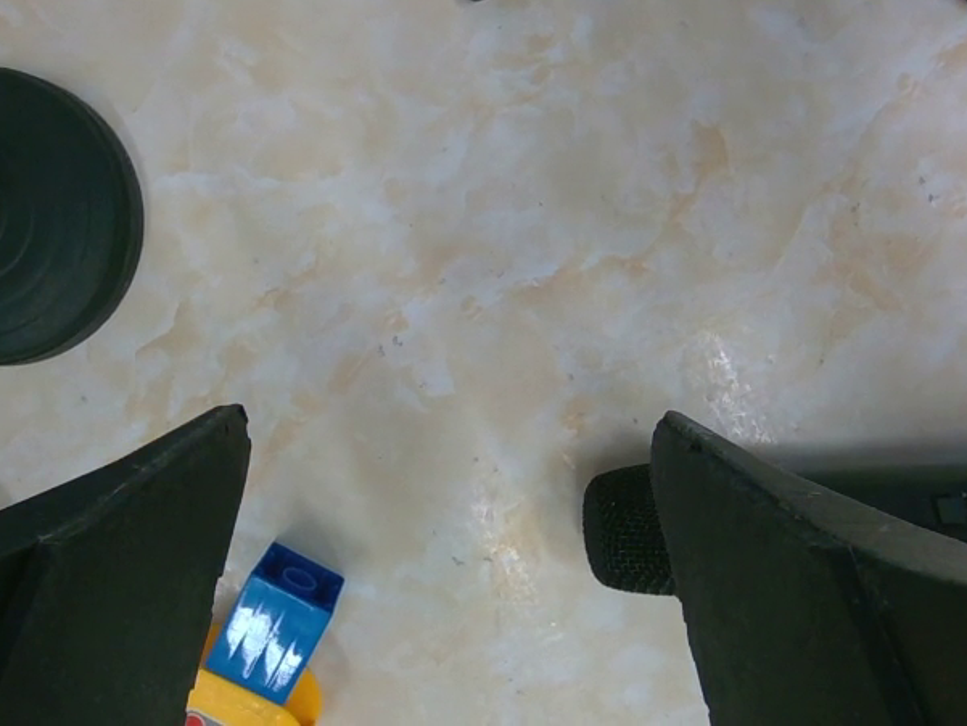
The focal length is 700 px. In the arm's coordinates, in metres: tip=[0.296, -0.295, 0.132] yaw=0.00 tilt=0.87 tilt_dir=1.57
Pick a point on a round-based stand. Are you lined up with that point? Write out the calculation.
Round-based stand: pixel (2, 292)
Spot straight below the gripper: (443, 390)
Offset right in the picture ≈ -0.159 m
Offset up in the picture ≈ 0.036 m
Picture right, in the arm's axes = (cos(yaw), sin(yaw)) = (cos(0.00), sin(0.00)) = (1.000, 0.000)
Picture up, in the arm's axes = (-sin(yaw), cos(yaw)) = (0.000, 1.000)
Move = offset right × picture right + offset up × picture up = -0.159 × (1.000, 0.000) + 0.036 × (0.000, 1.000) = (-0.159, 0.036) m
Goal = tip + move = (0.296, -0.295) + (-0.159, 0.036) = (0.137, -0.259) m
Length of the move = √((-0.159)² + 0.036²) = 0.163 m
Lined up (within 0.02 m)? 0.163 ≥ 0.02, so no
